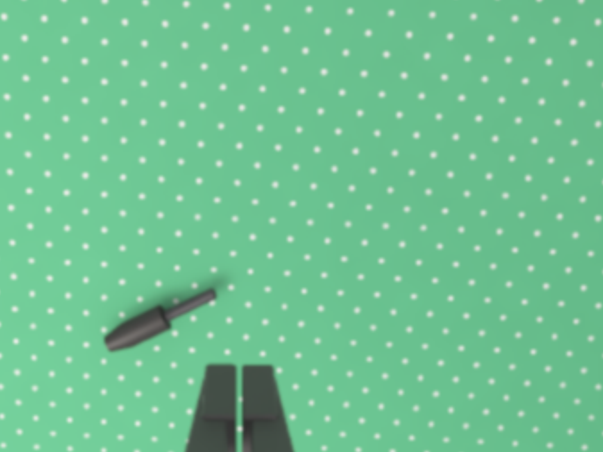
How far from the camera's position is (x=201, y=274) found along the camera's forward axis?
0.920 ft

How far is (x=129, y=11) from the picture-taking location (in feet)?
0.82

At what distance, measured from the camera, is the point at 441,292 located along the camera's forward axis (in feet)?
0.95

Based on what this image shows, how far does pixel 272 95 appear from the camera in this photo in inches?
10.36

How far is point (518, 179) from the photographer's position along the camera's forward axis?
278 millimetres

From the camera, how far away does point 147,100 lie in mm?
261

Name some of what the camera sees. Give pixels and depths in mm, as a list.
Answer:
- plug [152,322]: 276 mm

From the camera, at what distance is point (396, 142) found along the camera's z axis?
27.1 centimetres

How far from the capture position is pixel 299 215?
0.906ft
